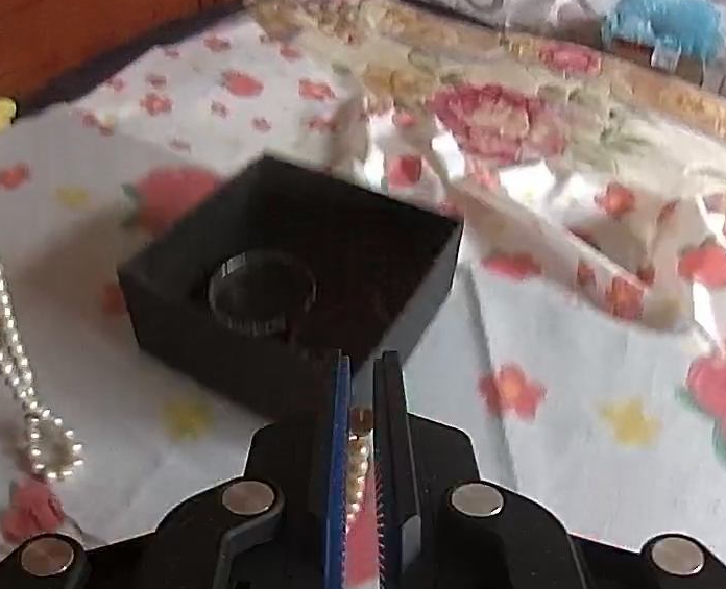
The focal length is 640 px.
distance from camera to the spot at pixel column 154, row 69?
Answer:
Somewhere near 984mm.
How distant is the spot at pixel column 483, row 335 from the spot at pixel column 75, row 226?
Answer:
Estimated: 269mm.
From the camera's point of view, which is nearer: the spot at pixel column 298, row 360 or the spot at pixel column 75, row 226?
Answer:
Pretty sure it's the spot at pixel column 298, row 360.
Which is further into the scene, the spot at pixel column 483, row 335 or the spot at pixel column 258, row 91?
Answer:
The more distant is the spot at pixel column 258, row 91.
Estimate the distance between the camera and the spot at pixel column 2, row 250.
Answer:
That's 373mm.
